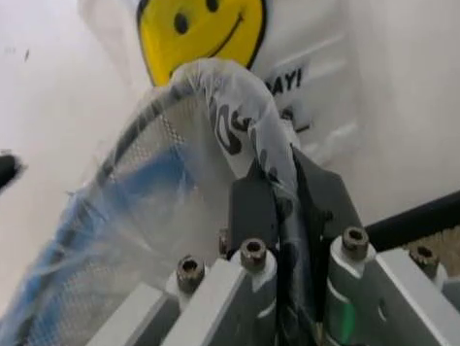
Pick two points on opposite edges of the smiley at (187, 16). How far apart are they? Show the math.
Physical size ≈ 13.5 cm
Edges: (138, 27), (264, 1)
Size in pixels = √((264 − 138)² + (27 − 1)²) = 129 px
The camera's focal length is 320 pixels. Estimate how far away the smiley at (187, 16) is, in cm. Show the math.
Distance = focal length × physical size ÷ size in pixels = 320 × 13.5 ÷ 129 = 33.5 cm
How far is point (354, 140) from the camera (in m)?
0.403
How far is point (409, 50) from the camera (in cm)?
37.4
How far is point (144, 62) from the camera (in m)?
0.322
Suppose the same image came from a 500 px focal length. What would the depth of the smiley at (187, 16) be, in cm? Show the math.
Distance = focal length × physical size ÷ size in pixels = 500 × 13.5 ÷ 129 = 52.3 cm
